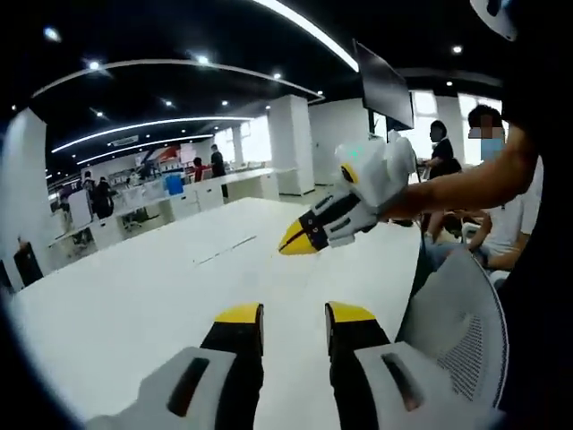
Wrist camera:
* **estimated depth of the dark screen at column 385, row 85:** 0.70 metres
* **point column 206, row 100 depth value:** 3.87 metres
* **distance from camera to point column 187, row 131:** 4.95 metres
